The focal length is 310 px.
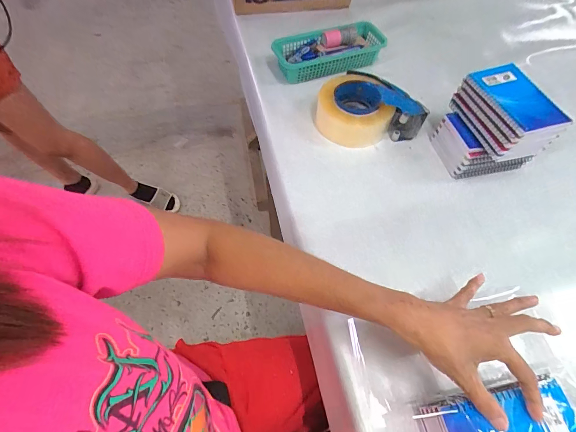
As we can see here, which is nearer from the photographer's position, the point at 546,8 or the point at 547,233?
the point at 547,233

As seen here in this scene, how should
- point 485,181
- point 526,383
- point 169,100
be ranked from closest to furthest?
point 526,383 → point 485,181 → point 169,100

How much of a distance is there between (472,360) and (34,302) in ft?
1.133

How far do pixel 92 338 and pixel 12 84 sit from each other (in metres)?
0.849

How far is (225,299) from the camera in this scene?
45.07 inches

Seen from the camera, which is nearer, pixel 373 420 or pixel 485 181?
pixel 373 420

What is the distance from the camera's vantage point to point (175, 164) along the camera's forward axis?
4.638 ft

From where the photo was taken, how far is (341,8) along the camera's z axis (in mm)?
687

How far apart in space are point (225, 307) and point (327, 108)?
0.857 m

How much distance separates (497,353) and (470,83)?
1.199 feet

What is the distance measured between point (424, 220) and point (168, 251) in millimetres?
350

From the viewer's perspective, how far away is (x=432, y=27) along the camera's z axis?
659 millimetres

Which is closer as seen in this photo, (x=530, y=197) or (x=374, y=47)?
(x=530, y=197)

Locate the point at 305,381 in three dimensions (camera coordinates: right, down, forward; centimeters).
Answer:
(3.2, 30.4, 56.8)

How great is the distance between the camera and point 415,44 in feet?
2.176

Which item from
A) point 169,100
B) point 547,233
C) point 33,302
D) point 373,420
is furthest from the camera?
point 169,100

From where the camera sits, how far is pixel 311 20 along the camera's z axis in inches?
27.58

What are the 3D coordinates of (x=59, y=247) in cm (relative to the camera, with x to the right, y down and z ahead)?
(-14.3, 2.0, 19.5)

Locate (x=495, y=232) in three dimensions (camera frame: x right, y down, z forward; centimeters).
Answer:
(29.9, 2.3, 44.7)

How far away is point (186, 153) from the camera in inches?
56.16

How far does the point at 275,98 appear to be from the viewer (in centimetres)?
57.1

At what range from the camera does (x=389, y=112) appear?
0.500m

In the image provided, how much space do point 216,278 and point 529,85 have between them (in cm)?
49.7
